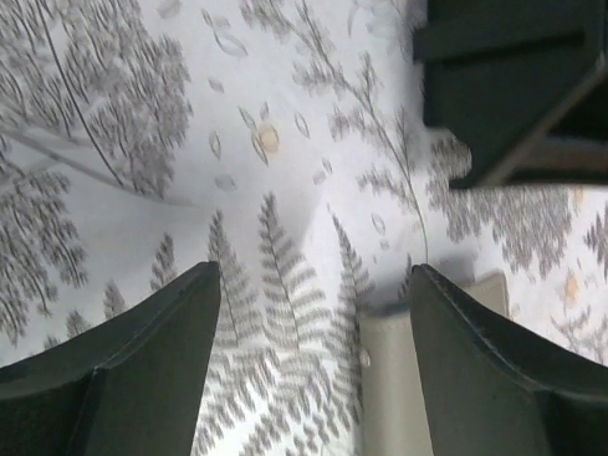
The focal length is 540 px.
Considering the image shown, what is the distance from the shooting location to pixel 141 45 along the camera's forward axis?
15.1 cm

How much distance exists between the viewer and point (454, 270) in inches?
9.33

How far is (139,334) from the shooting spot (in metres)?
0.096

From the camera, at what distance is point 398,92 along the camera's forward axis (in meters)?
0.208

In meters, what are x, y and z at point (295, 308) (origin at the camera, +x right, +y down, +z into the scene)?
(-0.003, 0.028, 0.190)

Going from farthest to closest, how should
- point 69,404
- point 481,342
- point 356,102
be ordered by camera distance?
point 356,102, point 481,342, point 69,404

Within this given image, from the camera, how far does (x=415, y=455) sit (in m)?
0.206

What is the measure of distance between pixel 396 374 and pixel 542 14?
13.3cm

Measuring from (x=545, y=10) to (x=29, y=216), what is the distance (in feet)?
0.545

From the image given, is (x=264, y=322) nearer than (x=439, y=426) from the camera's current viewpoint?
No

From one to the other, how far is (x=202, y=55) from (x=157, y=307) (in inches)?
3.36

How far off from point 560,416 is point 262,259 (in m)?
0.129

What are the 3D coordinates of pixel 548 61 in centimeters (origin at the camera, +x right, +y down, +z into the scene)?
(8.0, -5.4, 16.8)

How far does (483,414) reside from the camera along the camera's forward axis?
0.087m

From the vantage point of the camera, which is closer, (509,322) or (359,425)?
(509,322)

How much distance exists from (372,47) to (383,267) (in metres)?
0.085

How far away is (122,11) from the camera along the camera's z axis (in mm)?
147

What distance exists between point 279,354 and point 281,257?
1.34 inches

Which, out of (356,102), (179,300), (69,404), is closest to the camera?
(69,404)

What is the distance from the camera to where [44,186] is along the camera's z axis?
14.1 cm

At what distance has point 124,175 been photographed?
0.498 ft

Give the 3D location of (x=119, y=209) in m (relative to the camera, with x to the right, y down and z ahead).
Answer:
(-0.052, -0.005, 0.152)
